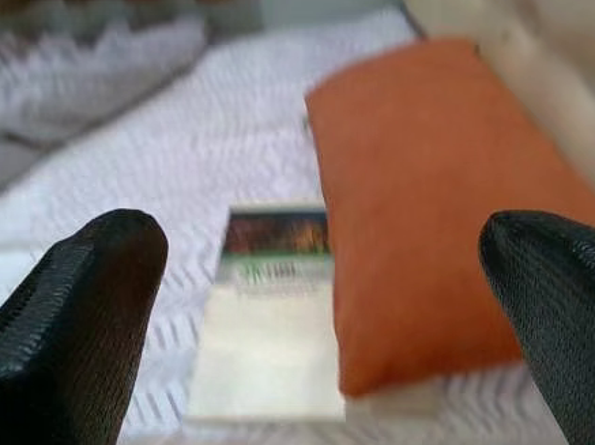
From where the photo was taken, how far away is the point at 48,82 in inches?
33.15

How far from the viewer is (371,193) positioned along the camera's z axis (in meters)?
0.50

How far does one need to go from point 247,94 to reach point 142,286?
2.873 feet

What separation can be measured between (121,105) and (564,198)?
0.73 meters

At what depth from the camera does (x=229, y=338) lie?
0.51 m

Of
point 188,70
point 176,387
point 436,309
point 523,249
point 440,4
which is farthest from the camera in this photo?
point 188,70

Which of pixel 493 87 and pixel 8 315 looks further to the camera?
pixel 493 87

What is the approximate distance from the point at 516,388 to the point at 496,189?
16.0cm

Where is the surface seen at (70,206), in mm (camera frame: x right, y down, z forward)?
(-300, -22, 723)

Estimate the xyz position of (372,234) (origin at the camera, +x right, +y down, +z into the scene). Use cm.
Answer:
(6.3, 1.0, 46.2)

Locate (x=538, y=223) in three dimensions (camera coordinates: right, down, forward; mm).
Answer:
(38, 0, 88)

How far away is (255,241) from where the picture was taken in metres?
0.61

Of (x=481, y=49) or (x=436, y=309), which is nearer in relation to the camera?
(x=436, y=309)

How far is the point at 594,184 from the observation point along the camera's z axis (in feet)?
1.47

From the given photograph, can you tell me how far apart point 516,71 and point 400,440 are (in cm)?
40.2

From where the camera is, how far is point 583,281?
0.239 ft

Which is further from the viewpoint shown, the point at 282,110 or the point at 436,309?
the point at 282,110

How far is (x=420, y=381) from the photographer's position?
40.9 centimetres

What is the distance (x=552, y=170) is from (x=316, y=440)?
0.29 m

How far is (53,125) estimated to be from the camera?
842mm

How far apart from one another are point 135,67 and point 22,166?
27.2cm

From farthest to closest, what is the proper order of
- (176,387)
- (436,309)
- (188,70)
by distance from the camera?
(188,70) > (176,387) > (436,309)

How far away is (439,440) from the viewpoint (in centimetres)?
45.9
